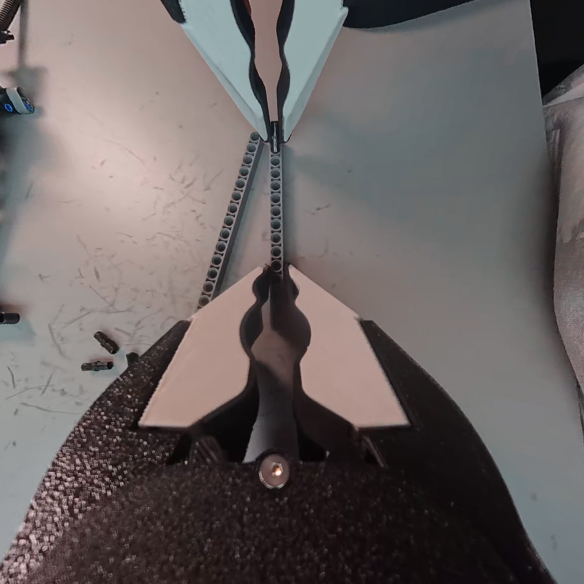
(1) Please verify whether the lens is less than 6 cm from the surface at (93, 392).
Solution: no
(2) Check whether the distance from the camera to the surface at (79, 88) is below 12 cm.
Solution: no
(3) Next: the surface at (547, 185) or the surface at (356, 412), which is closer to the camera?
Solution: surface at (356, 412)
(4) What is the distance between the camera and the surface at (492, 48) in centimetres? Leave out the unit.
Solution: 17.2
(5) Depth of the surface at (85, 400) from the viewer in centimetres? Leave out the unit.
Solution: 14.8
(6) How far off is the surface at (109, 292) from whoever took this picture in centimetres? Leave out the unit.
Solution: 16.1
